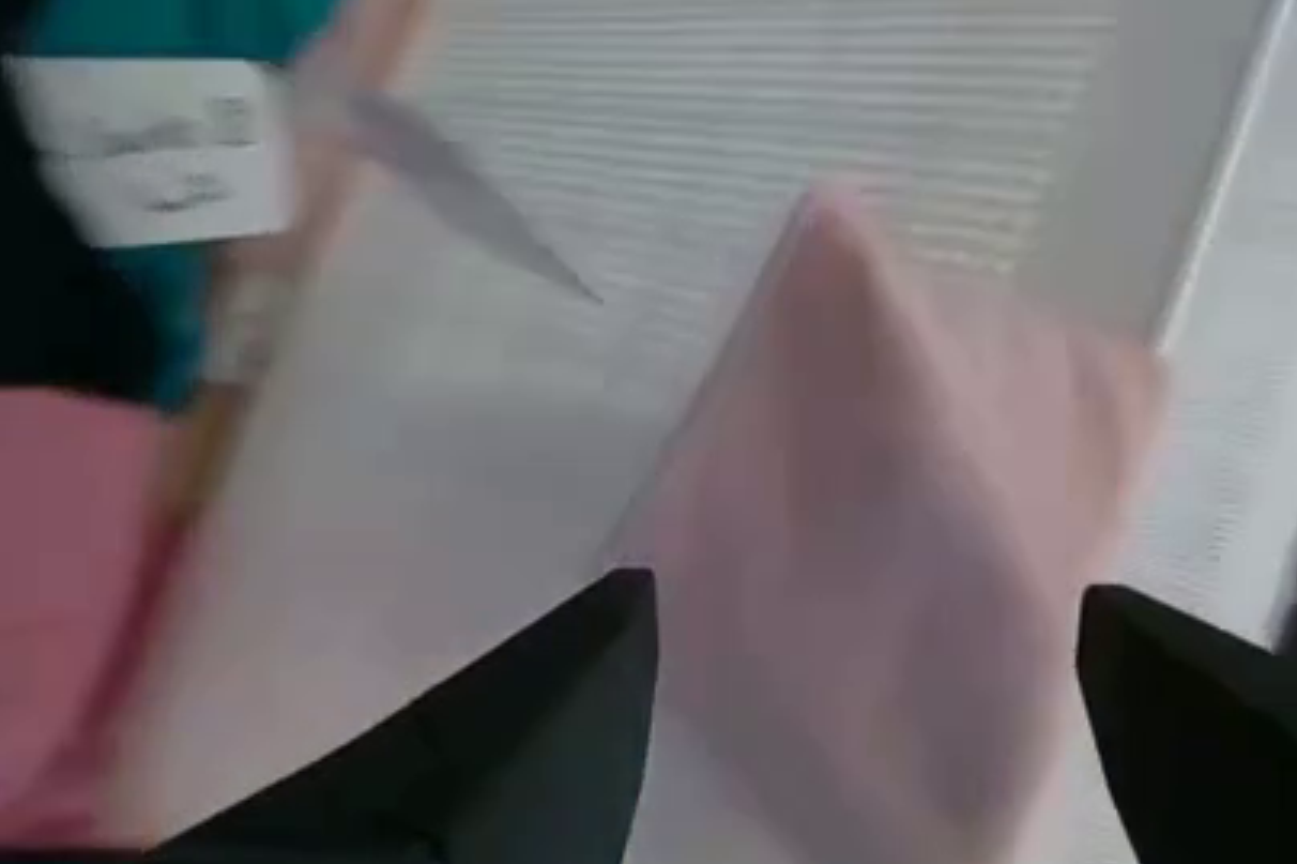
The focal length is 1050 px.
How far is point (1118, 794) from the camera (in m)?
0.094
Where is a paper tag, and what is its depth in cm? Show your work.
Location: (162, 139)
Edge pixels: (43, 152), (290, 152)
Size in pixels = 290 - 43 = 247 px
Actual size ≈ 4.6 cm
Depth = focal length · actual size / size in pixels = 1050 · 4.6 / 247 = 19.6 cm
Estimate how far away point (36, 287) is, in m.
0.180
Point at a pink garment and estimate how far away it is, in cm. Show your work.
Location: (881, 509)
Edge pixels: (761, 806), (1019, 307)
Size in pixels = √((1019 - 761)² + (806 - 307)²) = 562 px
Actual size ≈ 8.1 cm
Depth = focal length · actual size / size in pixels = 1050 · 8.1 / 562 = 15.1 cm
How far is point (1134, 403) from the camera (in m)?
0.140
